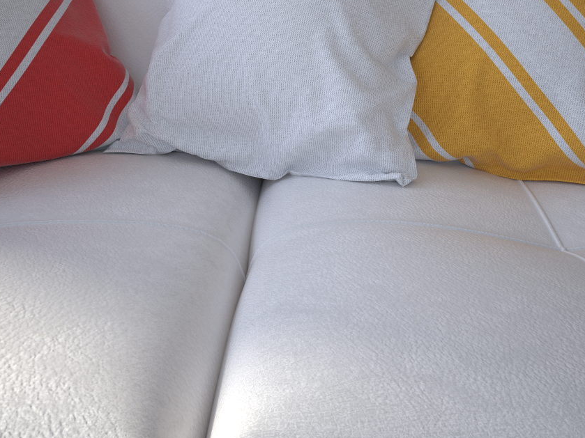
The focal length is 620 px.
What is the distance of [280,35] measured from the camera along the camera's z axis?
0.92 metres

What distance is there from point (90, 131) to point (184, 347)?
563 mm

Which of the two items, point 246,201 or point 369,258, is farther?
point 246,201

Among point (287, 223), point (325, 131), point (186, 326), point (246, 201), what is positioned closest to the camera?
point (186, 326)

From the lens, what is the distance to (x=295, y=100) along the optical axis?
920mm

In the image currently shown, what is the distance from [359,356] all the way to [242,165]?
553 mm

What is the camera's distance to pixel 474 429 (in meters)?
0.46

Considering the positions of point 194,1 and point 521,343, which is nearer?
point 521,343

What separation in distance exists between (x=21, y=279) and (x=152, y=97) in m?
0.46

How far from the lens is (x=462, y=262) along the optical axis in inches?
26.4

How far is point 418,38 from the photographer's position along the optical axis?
97cm

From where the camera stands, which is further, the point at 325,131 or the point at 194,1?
the point at 194,1

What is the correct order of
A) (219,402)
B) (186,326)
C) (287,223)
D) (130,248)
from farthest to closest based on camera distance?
(287,223) → (130,248) → (186,326) → (219,402)

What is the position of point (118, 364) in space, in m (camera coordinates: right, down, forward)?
(-0.15, 0.12, 0.52)

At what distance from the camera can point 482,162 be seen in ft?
3.19

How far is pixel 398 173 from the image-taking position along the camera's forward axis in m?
0.89

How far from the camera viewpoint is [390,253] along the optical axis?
2.27ft

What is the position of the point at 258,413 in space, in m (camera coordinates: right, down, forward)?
(-0.03, 0.15, 0.48)

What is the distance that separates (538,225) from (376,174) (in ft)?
0.77

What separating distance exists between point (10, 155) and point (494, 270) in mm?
718

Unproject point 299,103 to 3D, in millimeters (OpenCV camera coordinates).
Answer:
(10, -173, 920)

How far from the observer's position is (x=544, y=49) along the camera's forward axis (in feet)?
2.95

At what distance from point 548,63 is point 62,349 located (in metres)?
0.76
